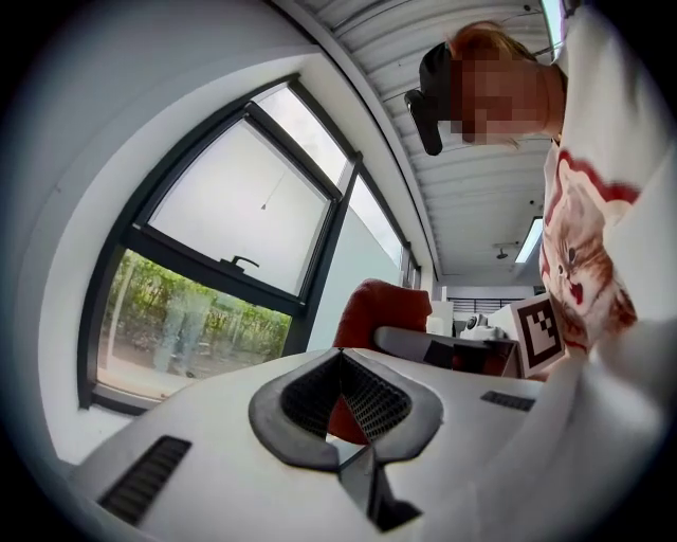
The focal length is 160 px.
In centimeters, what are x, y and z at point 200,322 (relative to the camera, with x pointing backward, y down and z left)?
(-54.2, 22.9, 59.2)

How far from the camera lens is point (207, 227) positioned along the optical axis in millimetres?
553

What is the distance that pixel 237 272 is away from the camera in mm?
601

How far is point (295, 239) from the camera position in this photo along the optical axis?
35.73 inches

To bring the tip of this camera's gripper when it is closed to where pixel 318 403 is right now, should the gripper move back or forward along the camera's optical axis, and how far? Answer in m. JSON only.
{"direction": "back", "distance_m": 0.032}

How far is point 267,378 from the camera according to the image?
0.066 m

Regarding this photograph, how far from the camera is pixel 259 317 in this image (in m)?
0.748

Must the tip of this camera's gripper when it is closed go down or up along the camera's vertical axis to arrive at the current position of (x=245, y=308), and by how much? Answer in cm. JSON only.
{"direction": "down", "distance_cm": 13.7}

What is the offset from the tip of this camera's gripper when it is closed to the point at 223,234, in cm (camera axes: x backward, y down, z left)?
(-49.5, -20.5, 51.0)

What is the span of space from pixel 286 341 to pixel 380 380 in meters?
0.882

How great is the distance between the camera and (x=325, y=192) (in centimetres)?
102.5

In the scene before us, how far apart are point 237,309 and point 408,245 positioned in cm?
246.5

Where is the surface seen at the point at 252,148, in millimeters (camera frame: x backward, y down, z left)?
(-682, -651, 466)

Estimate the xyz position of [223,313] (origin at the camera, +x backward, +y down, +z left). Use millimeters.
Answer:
(-619, 203, 519)

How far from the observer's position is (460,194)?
5.329 ft

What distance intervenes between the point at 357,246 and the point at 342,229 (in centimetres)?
23.3

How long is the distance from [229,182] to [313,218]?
0.543 m

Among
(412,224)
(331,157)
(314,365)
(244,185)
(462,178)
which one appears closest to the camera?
(314,365)

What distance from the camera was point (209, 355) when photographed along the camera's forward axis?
54.9cm

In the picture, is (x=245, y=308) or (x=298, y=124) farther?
(x=298, y=124)

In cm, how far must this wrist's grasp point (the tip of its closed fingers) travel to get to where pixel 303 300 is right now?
77.1

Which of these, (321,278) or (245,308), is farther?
(321,278)

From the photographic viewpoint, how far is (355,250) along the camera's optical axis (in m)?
1.356

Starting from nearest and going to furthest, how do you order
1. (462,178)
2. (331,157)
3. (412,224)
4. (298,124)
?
(298,124) < (331,157) < (462,178) < (412,224)

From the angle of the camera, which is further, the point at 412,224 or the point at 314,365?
the point at 412,224

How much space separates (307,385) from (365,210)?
1.664 m

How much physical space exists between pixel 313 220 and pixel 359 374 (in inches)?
40.32
